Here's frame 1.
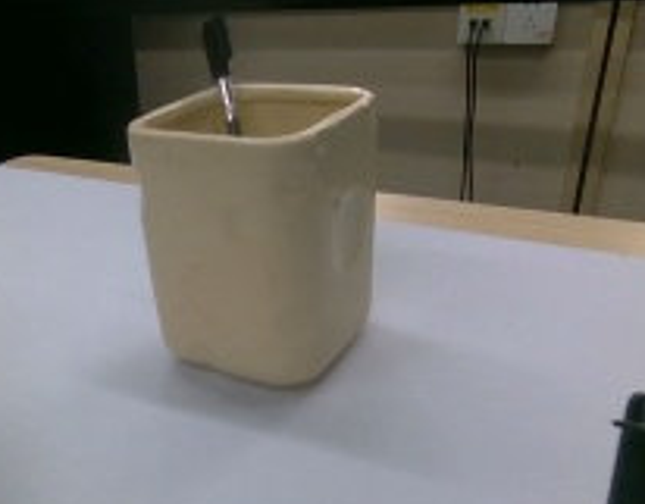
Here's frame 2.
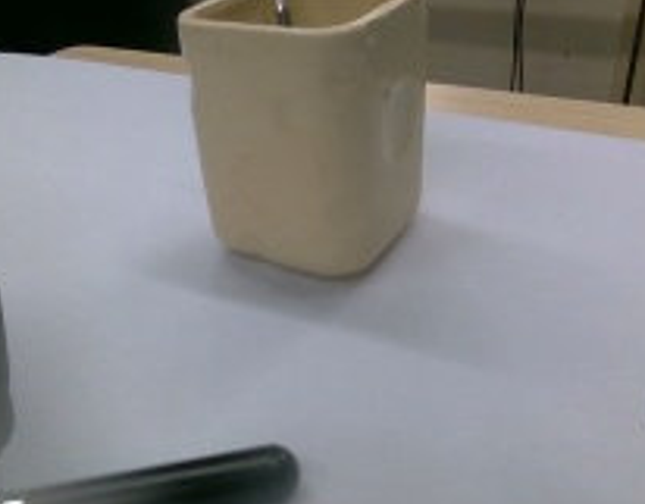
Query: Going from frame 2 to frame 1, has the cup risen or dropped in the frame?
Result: Dropped.
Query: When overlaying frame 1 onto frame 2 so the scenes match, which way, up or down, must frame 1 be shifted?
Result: Up.
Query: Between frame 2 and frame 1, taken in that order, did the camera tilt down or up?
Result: Up.
